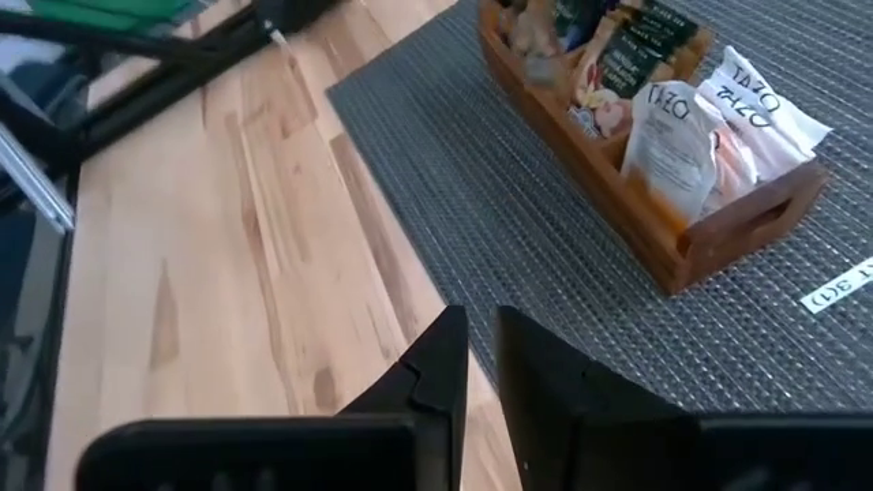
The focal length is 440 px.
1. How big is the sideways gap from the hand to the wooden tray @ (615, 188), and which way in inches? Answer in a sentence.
It's 3.3 inches to the right.
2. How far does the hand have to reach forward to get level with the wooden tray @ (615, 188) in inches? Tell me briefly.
5.6 inches in the pointing direction.
